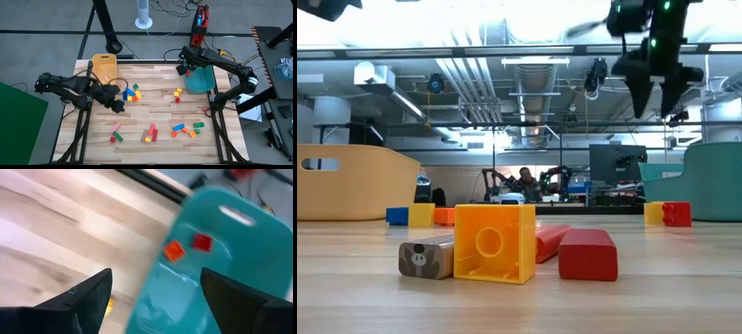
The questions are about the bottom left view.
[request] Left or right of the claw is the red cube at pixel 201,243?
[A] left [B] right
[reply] [B]
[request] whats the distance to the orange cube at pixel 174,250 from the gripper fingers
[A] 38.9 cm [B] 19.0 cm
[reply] [B]
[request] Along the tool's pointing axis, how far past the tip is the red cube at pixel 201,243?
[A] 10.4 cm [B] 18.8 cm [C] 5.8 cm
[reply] [B]
